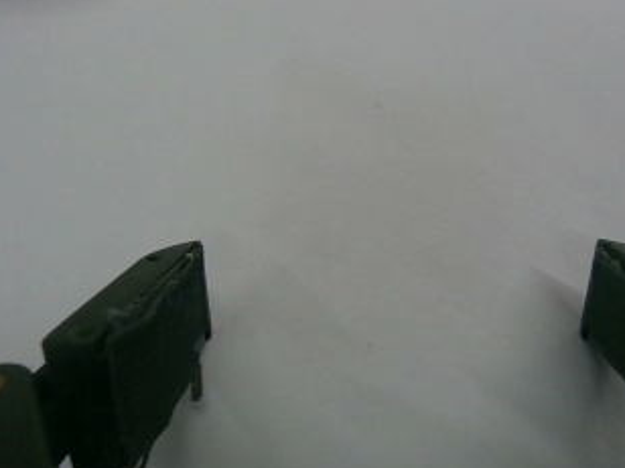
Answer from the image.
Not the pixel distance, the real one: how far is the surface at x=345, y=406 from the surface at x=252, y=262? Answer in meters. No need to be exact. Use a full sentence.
The distance of the surface at x=345, y=406 from the surface at x=252, y=262 is about 0.04 m.

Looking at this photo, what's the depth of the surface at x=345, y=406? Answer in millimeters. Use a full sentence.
The estimated depth of the surface at x=345, y=406 from the camera is 99 mm.

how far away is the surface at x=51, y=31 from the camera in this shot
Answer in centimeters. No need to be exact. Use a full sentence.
Seen from the camera, the surface at x=51, y=31 lies at a depth of 16 cm.

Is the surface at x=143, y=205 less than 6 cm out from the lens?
nope

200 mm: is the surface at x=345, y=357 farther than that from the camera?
nope

